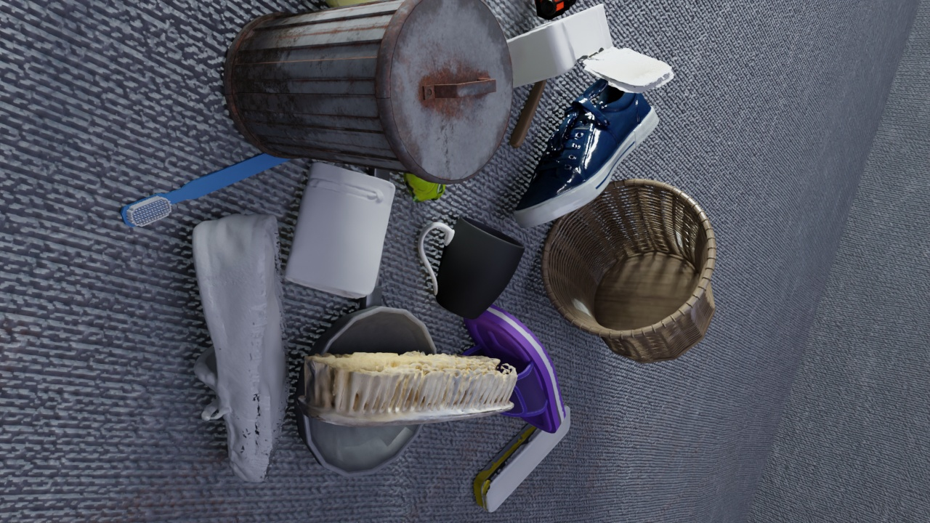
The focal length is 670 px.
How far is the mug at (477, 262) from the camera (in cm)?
75.8
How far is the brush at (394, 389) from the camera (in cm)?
66.3
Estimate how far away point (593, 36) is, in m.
0.688
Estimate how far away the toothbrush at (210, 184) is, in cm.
54.5
